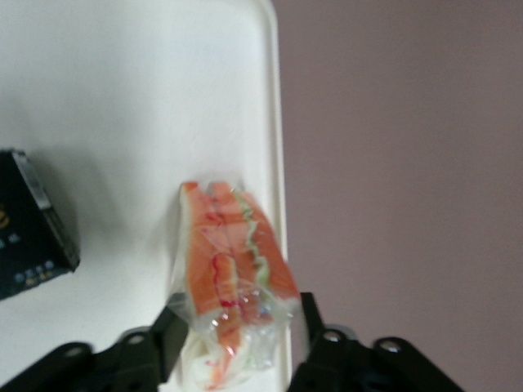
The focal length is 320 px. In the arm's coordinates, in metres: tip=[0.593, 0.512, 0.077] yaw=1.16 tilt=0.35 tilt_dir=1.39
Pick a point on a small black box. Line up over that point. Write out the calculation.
Small black box: pixel (33, 224)
Where the gripper would land: (245, 304)
Offset right in the picture ~ -0.100 m
Offset up in the picture ~ 0.040 m
Picture right, in the arm's axes = (cos(yaw), sin(yaw)) = (cos(1.16), sin(1.16)) = (0.399, 0.917)
Picture up, in the arm's axes = (-sin(yaw), cos(yaw)) = (-0.917, 0.399)
Move = offset right * picture right + offset up * picture up = -0.100 * (0.399, 0.917) + 0.040 * (-0.917, 0.399) = (-0.077, -0.076) m
Goal = tip + move = (0.593, 0.512) + (-0.077, -0.076) = (0.516, 0.436) m
Distance to move = sqrt((-0.077)**2 + (-0.076)**2) = 0.108 m
Lined up before moving (within 0.02 m)? 0.108 >= 0.02, so no
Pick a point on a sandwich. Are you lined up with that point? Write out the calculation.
Sandwich: pixel (233, 278)
Where the gripper would land: (245, 304)
Offset right in the picture ~ -0.010 m
Offset up in the picture ~ 0.018 m
Picture right, in the arm's axes = (cos(yaw), sin(yaw)) = (cos(1.16), sin(1.16)) = (0.399, 0.917)
Picture up, in the arm's axes = (-sin(yaw), cos(yaw)) = (-0.917, 0.399)
Move = offset right * picture right + offset up * picture up = -0.010 * (0.399, 0.917) + 0.018 * (-0.917, 0.399) = (-0.020, -0.002) m
Goal = tip + move = (0.593, 0.512) + (-0.020, -0.002) = (0.573, 0.510) m
Distance to move = sqrt((-0.020)**2 + (-0.002)**2) = 0.02010 m
Lined up (within 0.02 m)? 0.02010 >= 0.02, so no
